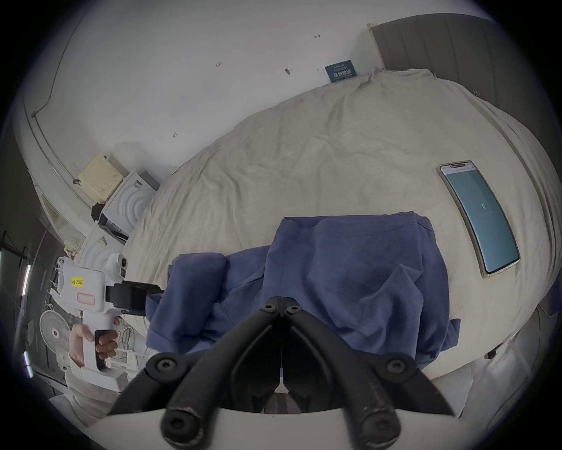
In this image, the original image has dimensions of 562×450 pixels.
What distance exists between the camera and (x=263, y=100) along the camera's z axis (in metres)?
0.881

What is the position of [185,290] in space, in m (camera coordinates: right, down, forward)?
(-0.108, 0.074, 0.160)

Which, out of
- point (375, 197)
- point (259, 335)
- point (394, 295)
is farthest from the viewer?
point (375, 197)

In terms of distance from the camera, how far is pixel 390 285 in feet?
0.297

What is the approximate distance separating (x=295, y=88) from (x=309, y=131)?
2.490 ft

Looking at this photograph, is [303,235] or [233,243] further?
[233,243]

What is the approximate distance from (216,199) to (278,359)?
389mm

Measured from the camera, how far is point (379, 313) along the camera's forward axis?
3.48 inches

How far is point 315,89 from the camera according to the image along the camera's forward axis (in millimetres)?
726

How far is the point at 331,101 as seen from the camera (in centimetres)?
45.1

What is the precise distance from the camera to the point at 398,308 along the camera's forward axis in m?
0.082

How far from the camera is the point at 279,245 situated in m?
0.170

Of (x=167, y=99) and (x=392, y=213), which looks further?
(x=167, y=99)

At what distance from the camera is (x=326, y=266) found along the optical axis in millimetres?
138

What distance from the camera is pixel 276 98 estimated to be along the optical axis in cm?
86.9

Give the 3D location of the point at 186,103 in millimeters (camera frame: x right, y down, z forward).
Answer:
(-683, -876, 855)

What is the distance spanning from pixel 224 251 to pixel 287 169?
19.8cm

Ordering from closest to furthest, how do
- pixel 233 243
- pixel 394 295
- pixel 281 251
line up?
pixel 394 295
pixel 281 251
pixel 233 243

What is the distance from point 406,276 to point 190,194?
63.1 centimetres

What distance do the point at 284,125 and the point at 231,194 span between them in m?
0.313

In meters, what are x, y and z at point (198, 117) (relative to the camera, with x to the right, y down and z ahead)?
(-0.607, -0.791, 0.952)

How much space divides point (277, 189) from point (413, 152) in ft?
0.813

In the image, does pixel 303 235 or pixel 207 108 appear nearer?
pixel 303 235
